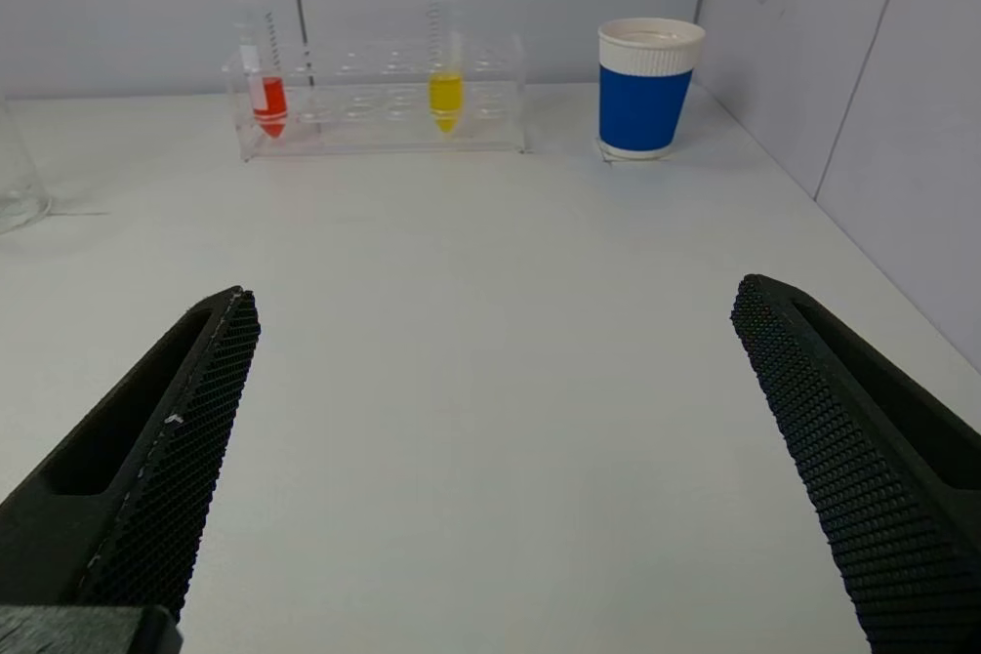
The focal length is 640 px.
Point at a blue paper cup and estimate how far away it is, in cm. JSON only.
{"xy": [648, 47], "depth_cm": 44.2}
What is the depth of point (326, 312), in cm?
36.0
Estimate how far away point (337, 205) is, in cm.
45.9
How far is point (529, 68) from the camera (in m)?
0.670
